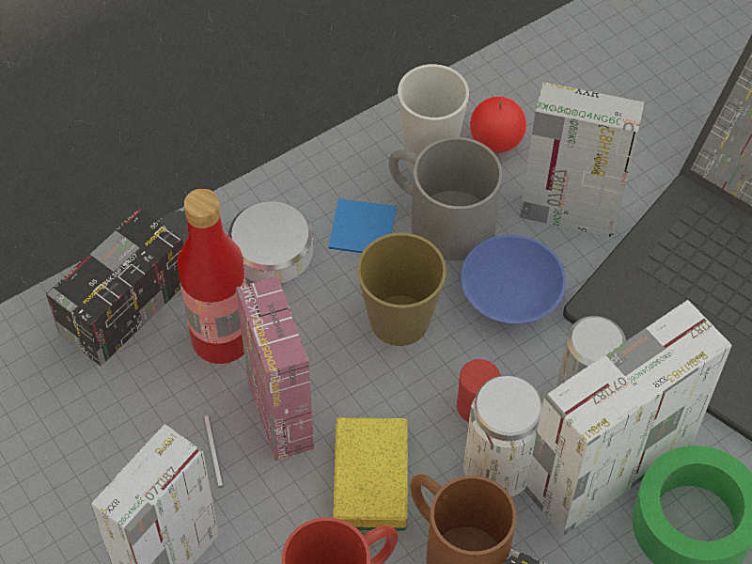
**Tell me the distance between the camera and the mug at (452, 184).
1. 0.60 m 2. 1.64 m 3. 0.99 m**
2. 1.64 m

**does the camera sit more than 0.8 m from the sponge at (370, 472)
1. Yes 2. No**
1. Yes

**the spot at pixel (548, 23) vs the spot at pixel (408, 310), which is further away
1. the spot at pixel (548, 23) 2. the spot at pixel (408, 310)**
1. the spot at pixel (548, 23)

